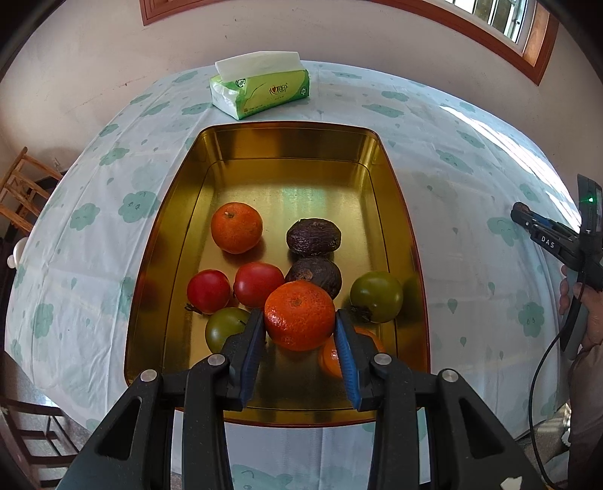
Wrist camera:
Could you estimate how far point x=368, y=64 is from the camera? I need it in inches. 22.0 inches
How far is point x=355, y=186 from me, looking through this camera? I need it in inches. 8.8 inches
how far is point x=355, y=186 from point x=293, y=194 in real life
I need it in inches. 2.5 inches
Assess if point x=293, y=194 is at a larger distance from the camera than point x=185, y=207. Yes
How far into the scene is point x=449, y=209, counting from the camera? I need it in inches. 8.6 inches
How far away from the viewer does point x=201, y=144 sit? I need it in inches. 7.6 inches
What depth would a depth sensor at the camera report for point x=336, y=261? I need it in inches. 7.3 inches
